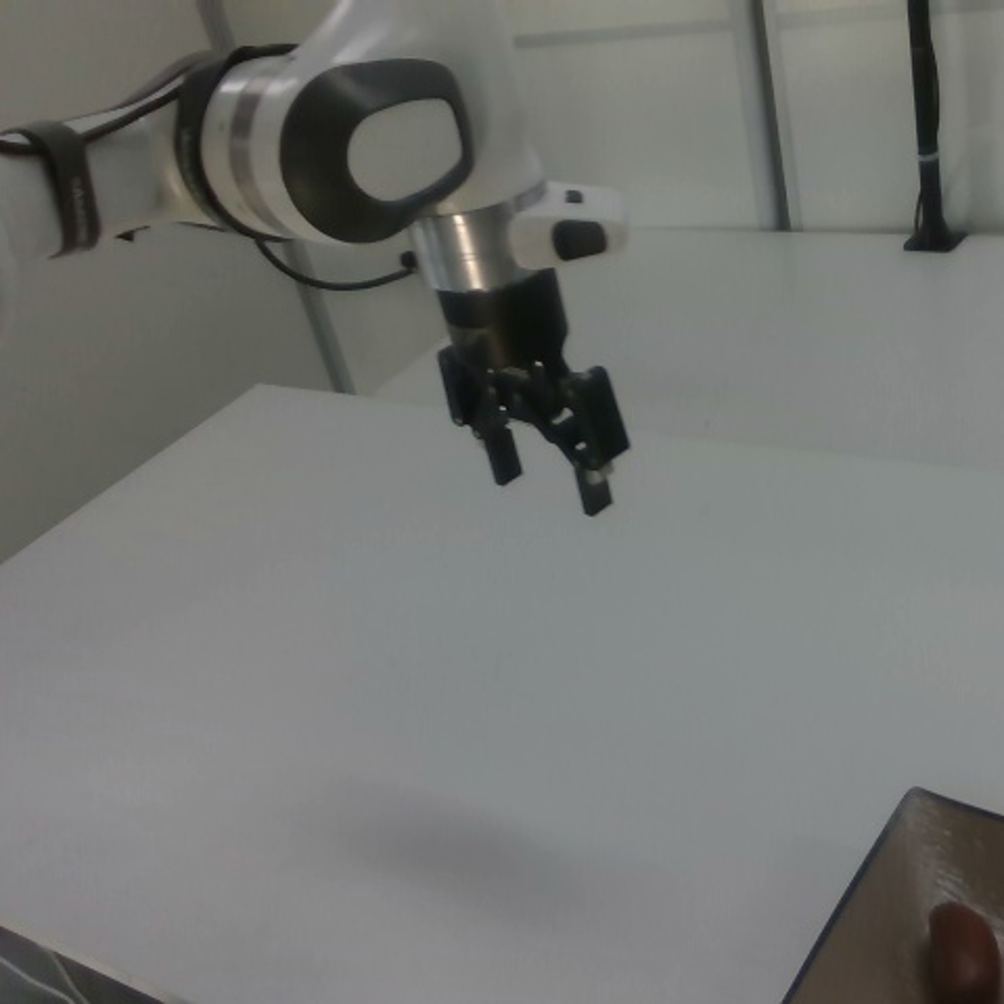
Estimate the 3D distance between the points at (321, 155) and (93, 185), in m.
0.128
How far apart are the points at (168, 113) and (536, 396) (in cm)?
26.5
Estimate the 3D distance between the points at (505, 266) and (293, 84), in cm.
16.0
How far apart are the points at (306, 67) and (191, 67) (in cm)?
11.1
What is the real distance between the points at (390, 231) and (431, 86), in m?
0.078
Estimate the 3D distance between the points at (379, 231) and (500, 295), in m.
0.110
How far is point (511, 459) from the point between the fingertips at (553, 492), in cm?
4.6
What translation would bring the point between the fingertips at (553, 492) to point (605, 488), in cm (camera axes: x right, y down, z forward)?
3.8, -0.2, -4.4
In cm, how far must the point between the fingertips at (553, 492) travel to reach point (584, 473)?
5.9
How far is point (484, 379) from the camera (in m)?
0.842
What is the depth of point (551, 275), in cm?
78.8
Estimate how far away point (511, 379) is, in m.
0.820
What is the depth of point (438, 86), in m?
0.673
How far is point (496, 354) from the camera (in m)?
0.782
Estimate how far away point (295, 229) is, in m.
0.670
